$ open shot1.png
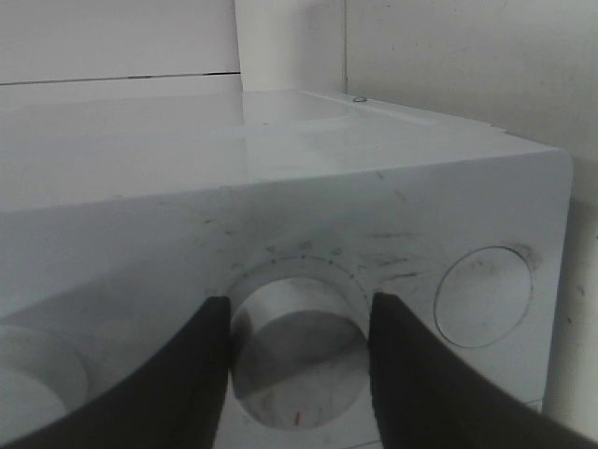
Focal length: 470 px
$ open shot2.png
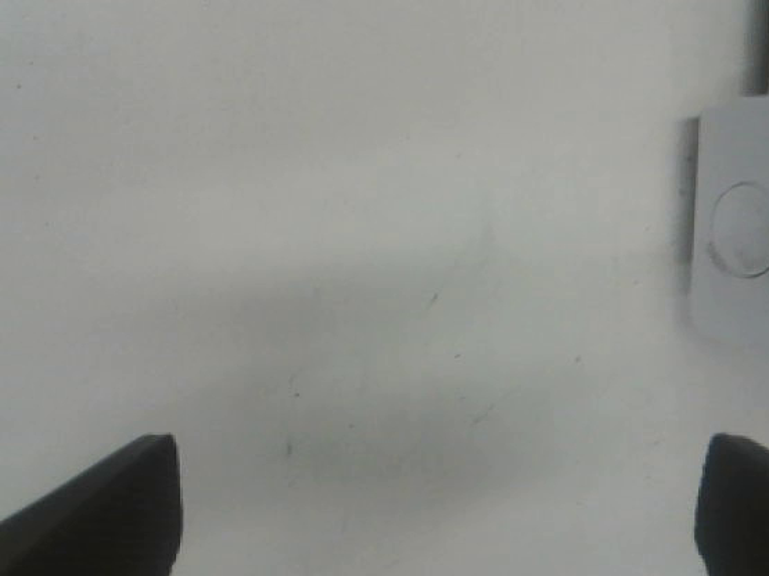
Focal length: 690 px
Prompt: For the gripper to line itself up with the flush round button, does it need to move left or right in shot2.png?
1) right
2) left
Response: 1

